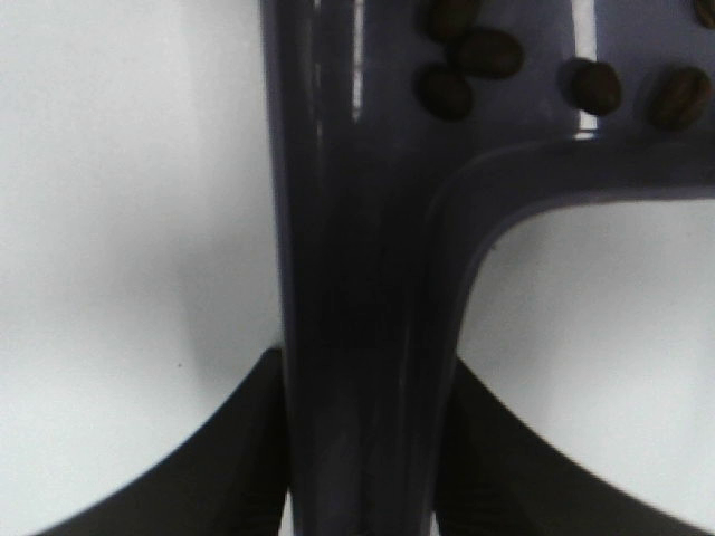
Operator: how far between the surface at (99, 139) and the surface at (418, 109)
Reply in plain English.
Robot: I'd say 0.065 meters.
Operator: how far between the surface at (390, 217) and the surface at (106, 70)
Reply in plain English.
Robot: I'd say 0.064 meters.
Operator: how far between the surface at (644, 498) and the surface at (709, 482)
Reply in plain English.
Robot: I'd say 0.021 meters.
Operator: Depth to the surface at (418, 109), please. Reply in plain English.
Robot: Depth: 0.112 meters.
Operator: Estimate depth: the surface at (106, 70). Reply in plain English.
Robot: The camera is 0.106 meters from the surface at (106, 70).
